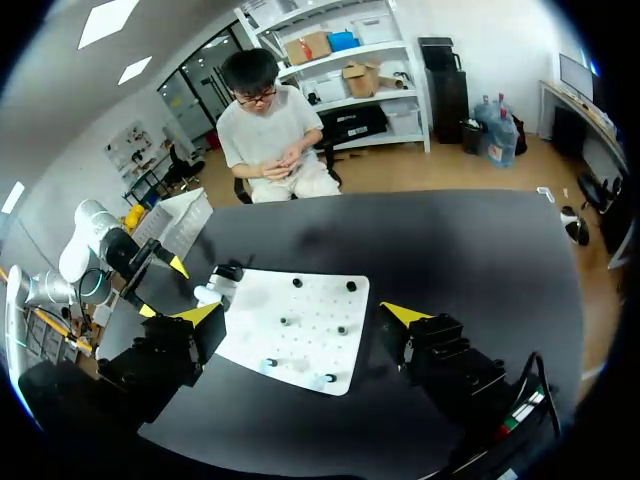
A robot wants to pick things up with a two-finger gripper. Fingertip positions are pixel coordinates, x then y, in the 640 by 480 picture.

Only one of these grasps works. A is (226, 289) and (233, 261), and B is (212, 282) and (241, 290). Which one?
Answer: A

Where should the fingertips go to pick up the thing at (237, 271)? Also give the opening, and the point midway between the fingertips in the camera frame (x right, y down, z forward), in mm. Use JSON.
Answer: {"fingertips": [[226, 284], [235, 264]], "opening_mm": 45, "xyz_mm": [-140, 75, 364]}

